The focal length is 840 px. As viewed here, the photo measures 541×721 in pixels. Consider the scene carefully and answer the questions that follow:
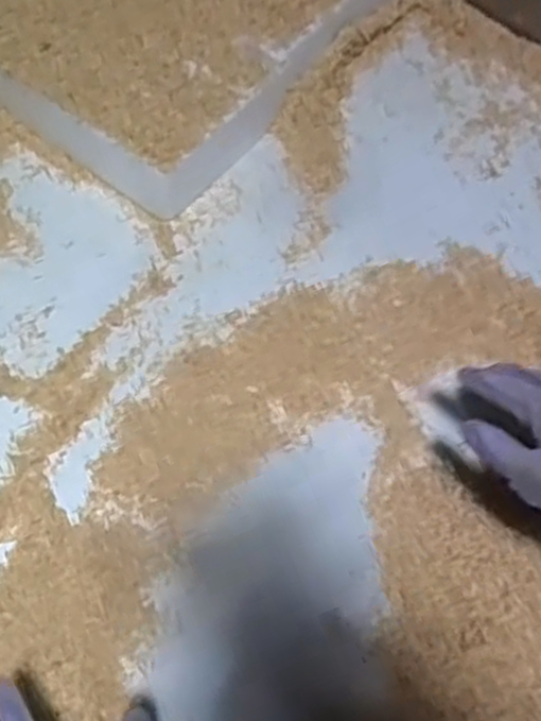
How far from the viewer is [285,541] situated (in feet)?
2.171

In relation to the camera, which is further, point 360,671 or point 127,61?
point 127,61

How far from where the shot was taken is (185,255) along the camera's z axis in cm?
77.4

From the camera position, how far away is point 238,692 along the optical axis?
0.613 meters

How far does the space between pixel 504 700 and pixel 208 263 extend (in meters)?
0.427

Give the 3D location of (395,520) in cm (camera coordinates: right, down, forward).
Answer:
(9.5, 12.6, 67.2)

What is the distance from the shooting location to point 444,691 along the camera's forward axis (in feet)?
2.012

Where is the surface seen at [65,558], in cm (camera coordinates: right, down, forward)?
(-15.9, 15.2, 63.1)

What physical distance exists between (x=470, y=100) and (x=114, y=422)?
0.499m

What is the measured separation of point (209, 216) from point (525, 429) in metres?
0.369

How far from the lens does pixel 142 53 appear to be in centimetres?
78.9

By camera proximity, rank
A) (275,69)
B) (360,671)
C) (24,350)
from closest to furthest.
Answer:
(360,671), (24,350), (275,69)

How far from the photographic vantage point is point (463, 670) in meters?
0.614

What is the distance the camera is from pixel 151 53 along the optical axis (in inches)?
31.15

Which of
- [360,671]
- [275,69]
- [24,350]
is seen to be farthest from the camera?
[275,69]

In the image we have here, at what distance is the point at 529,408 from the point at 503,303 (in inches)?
9.07

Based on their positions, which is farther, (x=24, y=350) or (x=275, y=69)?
(x=275, y=69)

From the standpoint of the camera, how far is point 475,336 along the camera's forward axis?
760 millimetres

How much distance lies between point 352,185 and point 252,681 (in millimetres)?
463

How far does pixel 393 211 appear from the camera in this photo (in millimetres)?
816

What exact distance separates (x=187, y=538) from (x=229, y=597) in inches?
2.17

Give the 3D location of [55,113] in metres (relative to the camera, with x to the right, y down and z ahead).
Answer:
(-0.198, -0.226, 0.758)
